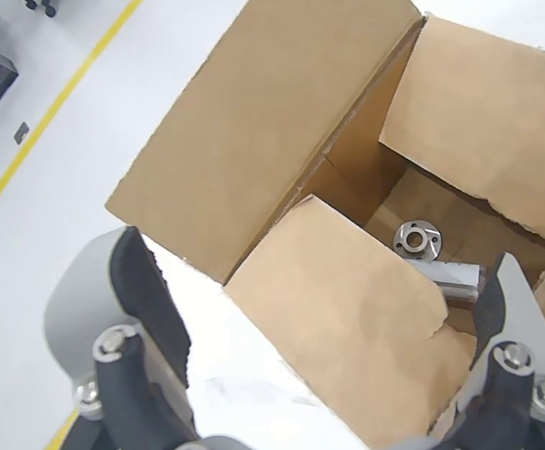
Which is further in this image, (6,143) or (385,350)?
(6,143)

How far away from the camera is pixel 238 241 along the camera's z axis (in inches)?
12.56

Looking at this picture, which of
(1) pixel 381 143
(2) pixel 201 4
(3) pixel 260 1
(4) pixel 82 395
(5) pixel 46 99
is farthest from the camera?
(5) pixel 46 99

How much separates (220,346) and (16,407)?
5.411 ft

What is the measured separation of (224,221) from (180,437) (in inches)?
9.85

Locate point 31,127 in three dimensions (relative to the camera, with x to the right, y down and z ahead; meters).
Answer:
(-1.379, -0.556, 2.144)

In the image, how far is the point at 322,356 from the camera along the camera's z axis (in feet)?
0.877

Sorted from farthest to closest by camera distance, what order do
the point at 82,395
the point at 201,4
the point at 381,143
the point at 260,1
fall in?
1. the point at 201,4
2. the point at 381,143
3. the point at 260,1
4. the point at 82,395

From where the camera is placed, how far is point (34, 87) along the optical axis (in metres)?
2.265

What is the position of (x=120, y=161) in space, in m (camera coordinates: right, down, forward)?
(-0.694, -0.292, 1.698)

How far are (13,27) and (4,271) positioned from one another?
1.916 m

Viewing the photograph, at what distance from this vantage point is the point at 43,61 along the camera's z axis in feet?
7.573

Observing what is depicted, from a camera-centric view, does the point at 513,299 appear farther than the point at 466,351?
No

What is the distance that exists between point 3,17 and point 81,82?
156.0cm

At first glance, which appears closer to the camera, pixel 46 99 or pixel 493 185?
pixel 493 185

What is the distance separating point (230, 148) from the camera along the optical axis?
0.303 metres

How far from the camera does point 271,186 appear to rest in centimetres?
31.4

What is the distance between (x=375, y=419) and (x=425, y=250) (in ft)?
0.687

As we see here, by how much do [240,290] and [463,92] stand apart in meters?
0.262

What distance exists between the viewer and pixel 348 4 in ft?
0.954

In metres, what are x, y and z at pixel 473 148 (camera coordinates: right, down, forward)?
(0.176, -0.068, 0.285)

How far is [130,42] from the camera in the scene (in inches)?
76.34

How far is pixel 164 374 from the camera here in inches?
3.43
